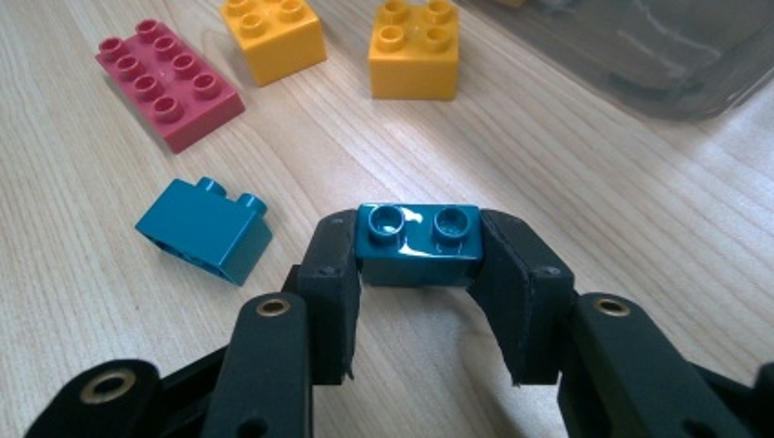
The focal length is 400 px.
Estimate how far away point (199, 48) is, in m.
0.176
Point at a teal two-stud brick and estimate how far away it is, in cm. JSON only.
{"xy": [417, 241], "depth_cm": 8.9}
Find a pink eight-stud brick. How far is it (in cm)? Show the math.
Position in the image: (168, 83)
Endpoints: (136, 107), (197, 55)
Span in pixels = √((197 - 136)² + (107 - 55)²) = 80 px
Actual span ≈ 3.0 cm
Depth = focal length × actual span / span in pixels = 400 × 3.0 / 80 = 15.0 cm
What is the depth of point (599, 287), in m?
0.113
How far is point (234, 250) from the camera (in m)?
0.109
